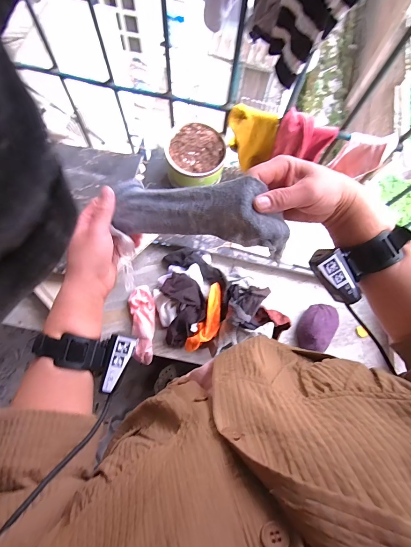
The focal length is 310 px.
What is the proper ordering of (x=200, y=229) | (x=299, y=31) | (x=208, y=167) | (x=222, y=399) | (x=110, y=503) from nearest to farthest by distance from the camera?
(x=110, y=503)
(x=222, y=399)
(x=200, y=229)
(x=299, y=31)
(x=208, y=167)

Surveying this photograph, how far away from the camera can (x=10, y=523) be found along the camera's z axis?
0.817 ft

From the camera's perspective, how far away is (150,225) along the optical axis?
359mm

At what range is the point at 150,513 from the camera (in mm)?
193

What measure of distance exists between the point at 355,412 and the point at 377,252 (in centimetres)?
17.9

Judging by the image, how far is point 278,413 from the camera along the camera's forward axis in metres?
0.255

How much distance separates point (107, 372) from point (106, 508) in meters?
0.148

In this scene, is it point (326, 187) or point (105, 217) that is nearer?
point (326, 187)

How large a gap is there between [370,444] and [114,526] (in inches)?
6.93

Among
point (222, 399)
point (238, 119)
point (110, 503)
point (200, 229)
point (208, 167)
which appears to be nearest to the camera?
point (110, 503)

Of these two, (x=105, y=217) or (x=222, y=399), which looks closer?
(x=222, y=399)

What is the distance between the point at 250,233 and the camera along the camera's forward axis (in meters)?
0.300

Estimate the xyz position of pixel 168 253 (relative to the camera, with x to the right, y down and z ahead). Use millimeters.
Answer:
(-86, -46, 706)

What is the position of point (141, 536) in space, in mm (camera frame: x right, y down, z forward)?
(-38, 156, 182)

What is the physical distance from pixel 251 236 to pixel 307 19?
269 millimetres

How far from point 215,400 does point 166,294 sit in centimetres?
35.7

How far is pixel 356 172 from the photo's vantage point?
610 mm

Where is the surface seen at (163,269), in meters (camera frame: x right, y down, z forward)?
(-0.098, -0.010, 0.712)

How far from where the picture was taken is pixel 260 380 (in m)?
0.307

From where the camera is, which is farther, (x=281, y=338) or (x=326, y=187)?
(x=281, y=338)

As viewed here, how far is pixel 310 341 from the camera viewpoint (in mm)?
646

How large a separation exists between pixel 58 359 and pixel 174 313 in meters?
0.335

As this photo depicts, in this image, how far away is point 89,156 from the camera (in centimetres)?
74.3
